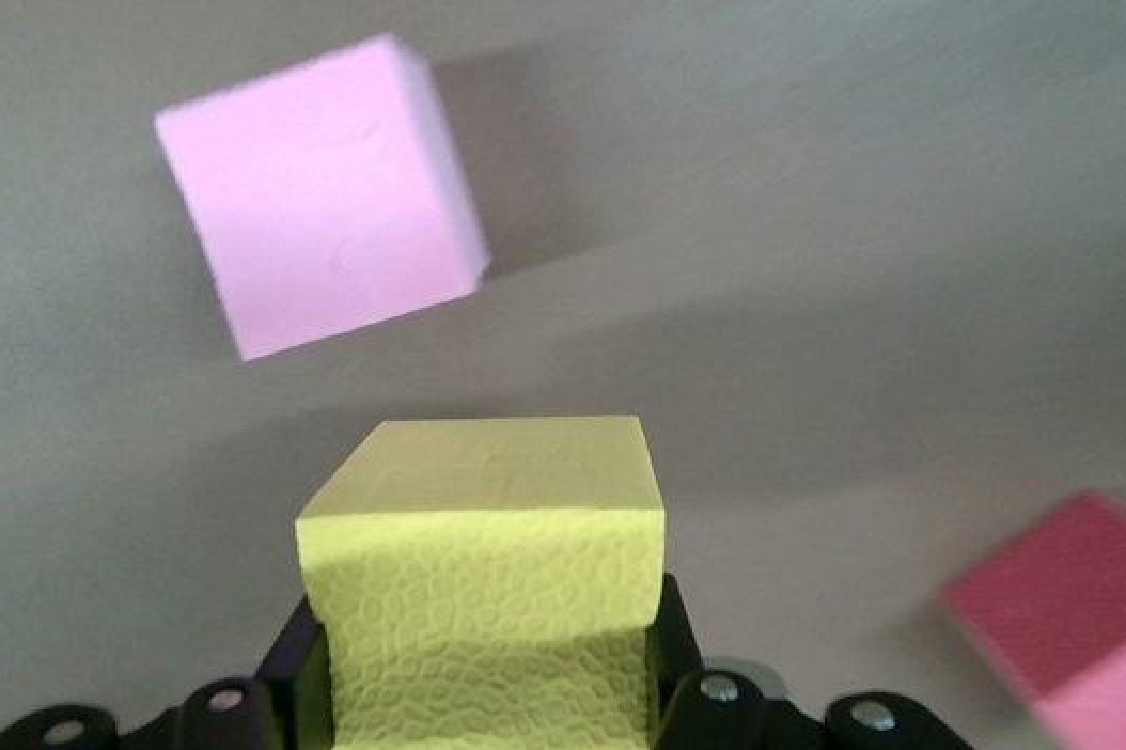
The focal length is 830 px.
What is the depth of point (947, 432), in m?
0.267
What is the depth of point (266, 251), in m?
0.195
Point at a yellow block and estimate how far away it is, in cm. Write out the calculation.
Location: (483, 554)
Edges: (323, 618), (652, 618)
Apparent span = 652 - 323 = 329 px
Real span ≈ 5.4 cm
Distance = focal length × real span / apparent span = 830 × 5.4 / 329 = 13.6 cm
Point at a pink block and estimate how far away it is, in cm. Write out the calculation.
Location: (321, 180)
Edges: (283, 72), (369, 323)
Apparent span = √((369 - 283)² + (323 - 72)²) = 265 px
Real span ≈ 6.1 cm
Distance = focal length × real span / apparent span = 830 × 6.1 / 265 = 19.1 cm
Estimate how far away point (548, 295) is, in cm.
25.8
